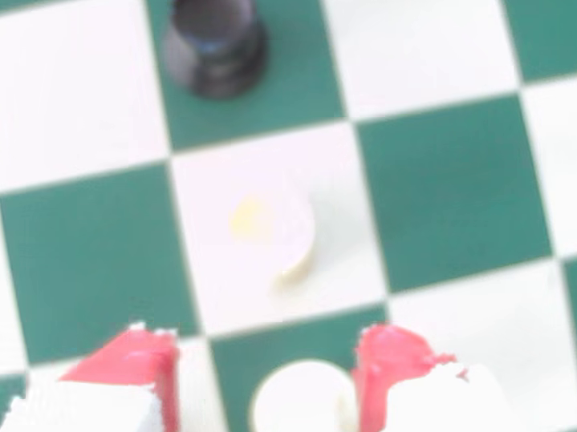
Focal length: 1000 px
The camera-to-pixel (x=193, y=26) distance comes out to 17.3 cm.
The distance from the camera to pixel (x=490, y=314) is 20.1 cm.
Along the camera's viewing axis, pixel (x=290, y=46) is 20.4 cm out.
